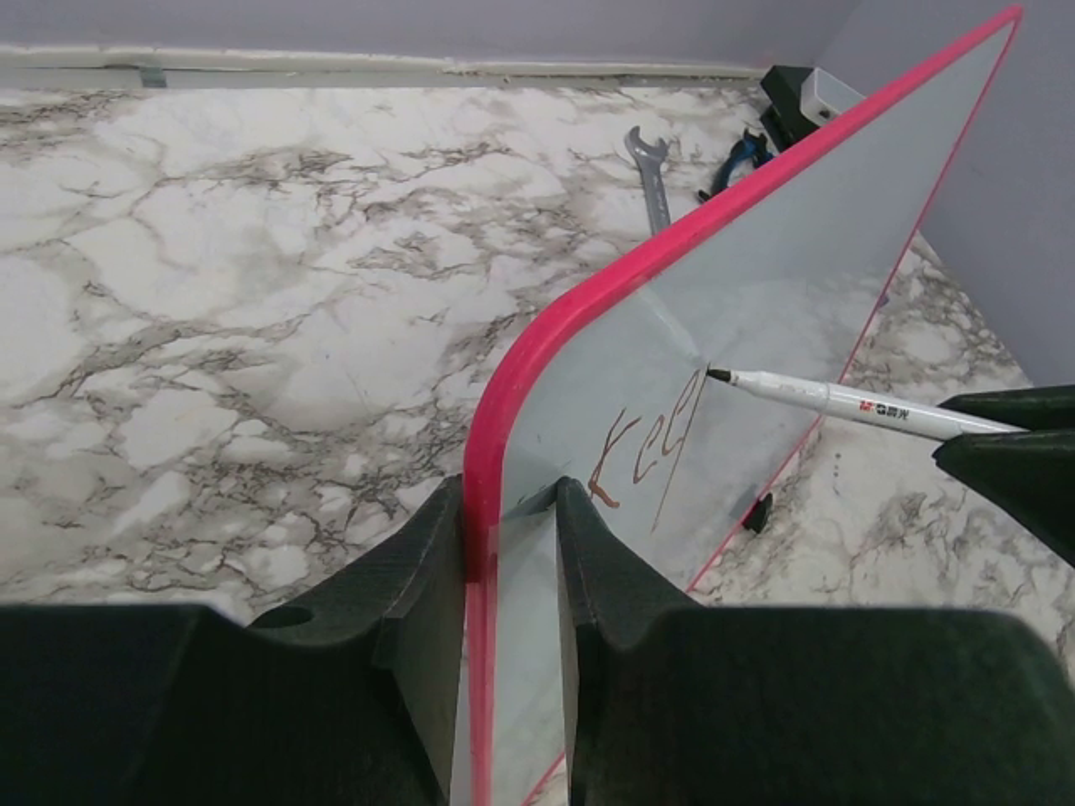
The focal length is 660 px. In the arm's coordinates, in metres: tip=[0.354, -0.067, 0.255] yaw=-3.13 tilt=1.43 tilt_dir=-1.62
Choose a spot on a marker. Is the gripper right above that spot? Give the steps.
Marker: at (891, 412)
Spot straight below the gripper: (513, 494)
Error right in the picture ≈ 0.115 m
Error up in the picture ≈ 0.041 m
Picture right, in the arm's axes = (cos(yaw), sin(yaw)) = (cos(-3.13), sin(-3.13)) = (-1.000, -0.012)
Picture up, in the arm's axes = (-sin(yaw), cos(yaw)) = (0.012, -1.000)
Move = error right × picture right + error up × picture up = 0.115 × (-1.000, -0.012) + 0.041 × (0.012, -1.000) = (-0.115, -0.042) m
Goal = tip + move = (0.354, -0.067) + (-0.115, -0.042) = (0.239, -0.109) m
Length of the move = √((-0.115)² + (-0.042)²) = 0.122 m
Lined up (within 0.02 m)? 0.122 ≥ 0.02, so no
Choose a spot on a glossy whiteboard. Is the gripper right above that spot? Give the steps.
Glossy whiteboard: at (766, 281)
Spot straight below the gripper: (513, 494)
Error right in the picture ≈ 0.073 m
Error up in the picture ≈ 0.074 m
Picture right, in the arm's axes = (cos(yaw), sin(yaw)) = (cos(-3.13), sin(-3.13)) = (-1.000, -0.012)
Picture up, in the arm's axes = (-sin(yaw), cos(yaw)) = (0.012, -1.000)
Move = error right × picture right + error up × picture up = 0.073 × (-1.000, -0.012) + 0.074 × (0.012, -1.000) = (-0.072, -0.075) m
Goal = tip + move = (0.354, -0.067) + (-0.072, -0.075) = (0.282, -0.142) m
Length of the move = √((-0.072)² + (-0.075)²) = 0.104 m
Lined up (within 0.02 m)? 0.104 ≥ 0.02, so no
